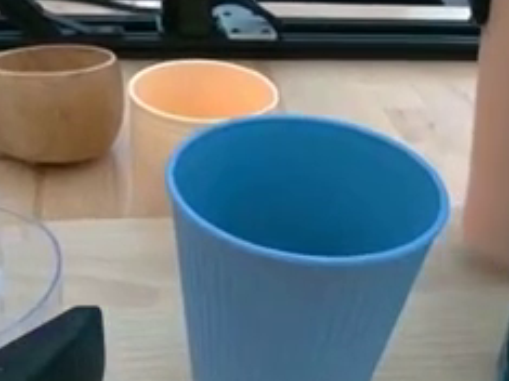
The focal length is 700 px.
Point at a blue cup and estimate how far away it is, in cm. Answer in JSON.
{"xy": [308, 202], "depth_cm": 24.9}
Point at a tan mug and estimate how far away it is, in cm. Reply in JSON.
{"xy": [24, 104], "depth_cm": 45.8}
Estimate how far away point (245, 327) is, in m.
0.196
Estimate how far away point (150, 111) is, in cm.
37.7
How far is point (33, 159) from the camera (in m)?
0.481
